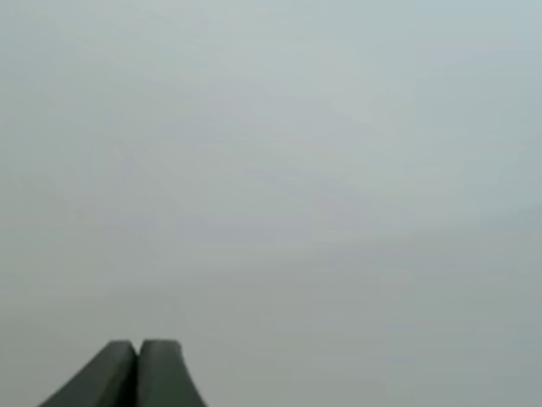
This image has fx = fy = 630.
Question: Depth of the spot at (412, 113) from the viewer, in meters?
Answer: About 0.443 m.

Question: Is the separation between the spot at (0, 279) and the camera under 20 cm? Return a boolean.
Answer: False

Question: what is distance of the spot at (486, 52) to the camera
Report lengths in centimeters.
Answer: Its depth is about 45.3 cm.

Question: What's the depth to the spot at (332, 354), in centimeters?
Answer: Around 43.1 cm.

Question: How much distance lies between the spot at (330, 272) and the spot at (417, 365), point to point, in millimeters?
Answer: They're about 89 mm apart.

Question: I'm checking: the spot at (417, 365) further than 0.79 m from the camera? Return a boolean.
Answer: False

